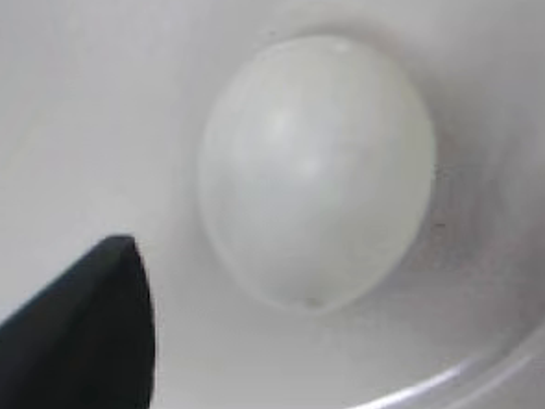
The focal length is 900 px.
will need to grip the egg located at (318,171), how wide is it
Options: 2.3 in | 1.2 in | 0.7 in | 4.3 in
2.3 in
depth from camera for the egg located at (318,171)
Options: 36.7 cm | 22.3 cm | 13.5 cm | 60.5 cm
22.3 cm
